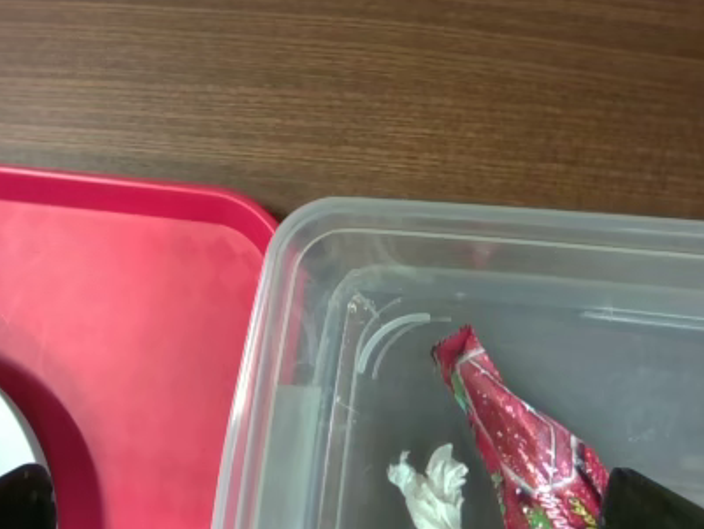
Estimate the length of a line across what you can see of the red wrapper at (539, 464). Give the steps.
True span ≈ 3.8 cm
Endpoints: (493, 482), (587, 446)
Apparent span = √((587 − 493)² + (482 − 446)²) = 101 px
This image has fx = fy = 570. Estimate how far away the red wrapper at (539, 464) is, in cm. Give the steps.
Depth = focal length × true span ÷ apparent span = 570 × 3.8 ÷ 101 = 21.4 cm
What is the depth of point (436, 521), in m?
0.208
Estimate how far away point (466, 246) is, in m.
0.161
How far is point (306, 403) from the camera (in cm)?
18.7
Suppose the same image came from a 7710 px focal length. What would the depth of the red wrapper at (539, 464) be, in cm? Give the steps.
Depth = focal length × true span ÷ apparent span = 7710 × 3.8 ÷ 101 = 290.1 cm
